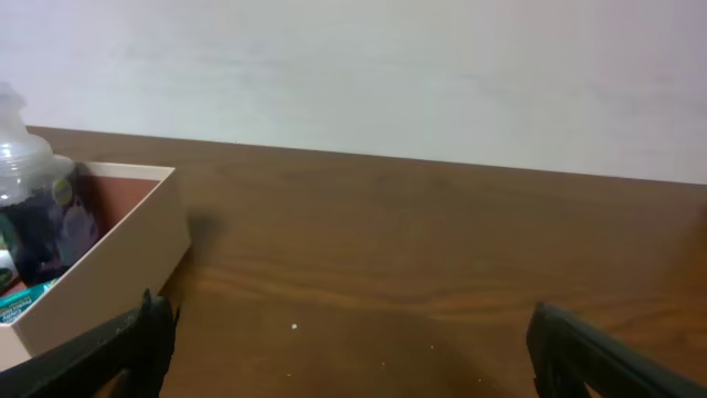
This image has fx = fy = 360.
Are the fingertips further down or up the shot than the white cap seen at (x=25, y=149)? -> Down.
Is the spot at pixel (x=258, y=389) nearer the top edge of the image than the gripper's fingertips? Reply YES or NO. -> NO.
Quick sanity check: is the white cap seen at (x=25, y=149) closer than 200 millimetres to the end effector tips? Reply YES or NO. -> NO.
